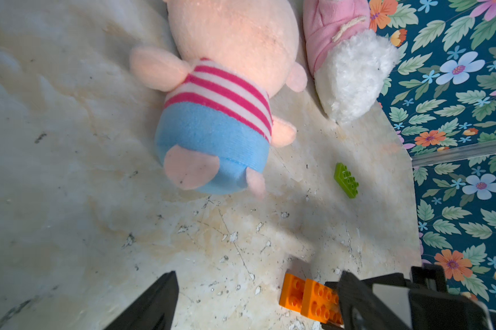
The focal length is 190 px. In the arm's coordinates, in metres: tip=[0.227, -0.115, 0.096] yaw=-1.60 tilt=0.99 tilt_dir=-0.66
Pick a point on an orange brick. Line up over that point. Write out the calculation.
Orange brick: at (294, 284)
Going straight down, the gripper lands at: (190, 262)
Offset right in the picture ≈ 0.117 m
Offset up in the picture ≈ -0.033 m
Picture right, in the arm's axes = (cos(yaw), sin(yaw)) = (cos(-1.60), sin(-1.60)) = (-0.029, -1.000)
Picture up, in the arm's axes = (-sin(yaw), cos(yaw)) = (1.000, -0.029)
Move = offset right × picture right + offset up × picture up = 0.117 × (-0.029, -1.000) + (-0.033) × (1.000, -0.029) = (-0.036, -0.116) m
Goal = tip + move = (0.227, -0.115) + (-0.036, -0.116) = (0.191, -0.231) m
Distance to move = √((-0.036)² + (-0.116)²) = 0.121 m
Already lined up (within 0.02 m)? 0.121 ≥ 0.02, so no
